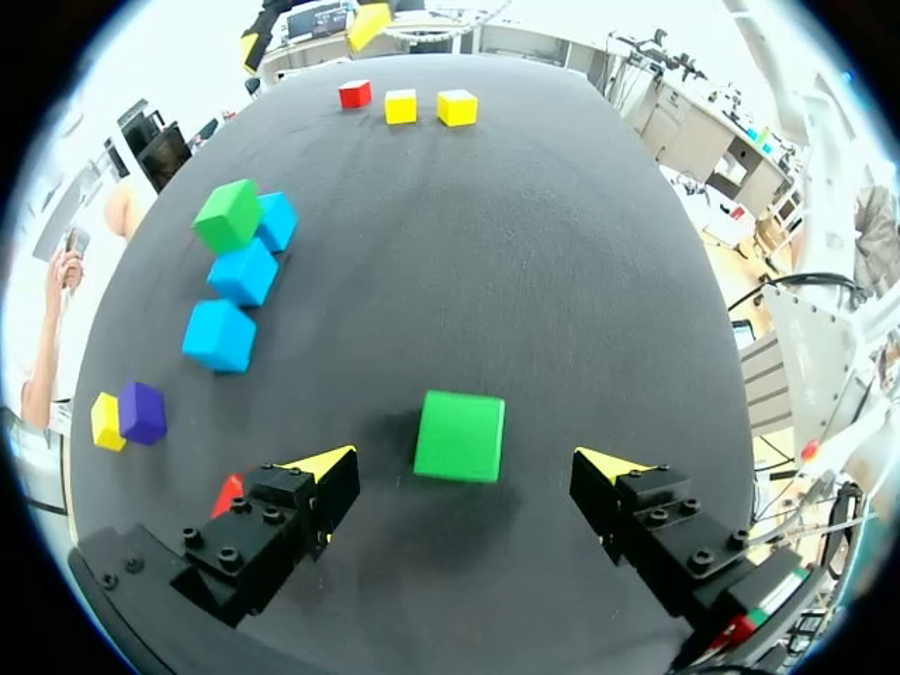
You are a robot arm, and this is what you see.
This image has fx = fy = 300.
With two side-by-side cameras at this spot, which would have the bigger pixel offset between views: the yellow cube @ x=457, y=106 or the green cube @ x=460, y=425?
the green cube
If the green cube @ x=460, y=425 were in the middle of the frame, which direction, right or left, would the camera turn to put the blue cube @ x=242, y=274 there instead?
left
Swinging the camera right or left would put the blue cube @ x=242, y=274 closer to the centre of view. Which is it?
left
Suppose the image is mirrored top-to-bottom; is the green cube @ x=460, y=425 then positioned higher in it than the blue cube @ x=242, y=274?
yes
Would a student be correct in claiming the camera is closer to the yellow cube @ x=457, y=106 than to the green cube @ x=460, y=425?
no
